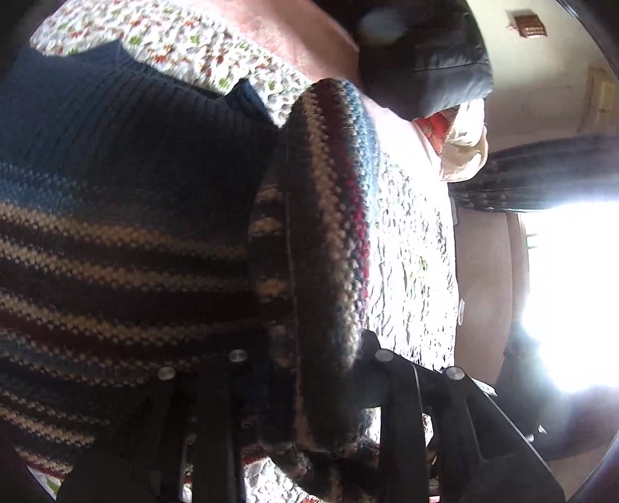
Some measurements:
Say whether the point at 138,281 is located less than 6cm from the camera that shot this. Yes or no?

no

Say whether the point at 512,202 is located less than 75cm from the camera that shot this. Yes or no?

no

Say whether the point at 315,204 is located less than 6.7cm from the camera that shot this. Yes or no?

no

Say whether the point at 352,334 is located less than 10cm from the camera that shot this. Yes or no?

yes

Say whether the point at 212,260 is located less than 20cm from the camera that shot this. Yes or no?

yes

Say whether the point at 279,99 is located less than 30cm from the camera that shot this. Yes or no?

yes

